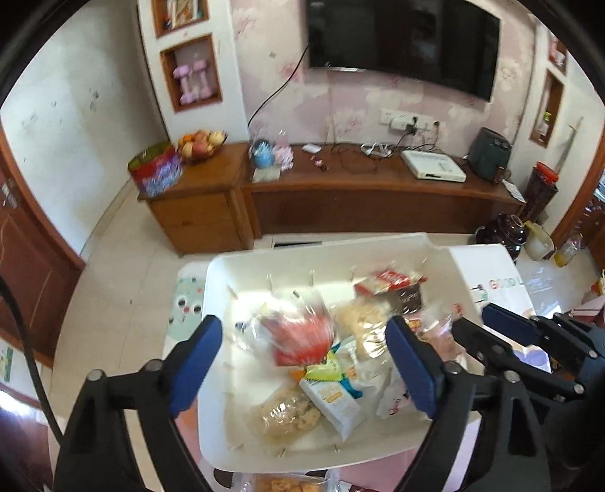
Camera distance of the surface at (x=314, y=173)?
1.053 meters
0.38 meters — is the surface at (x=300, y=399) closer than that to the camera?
yes
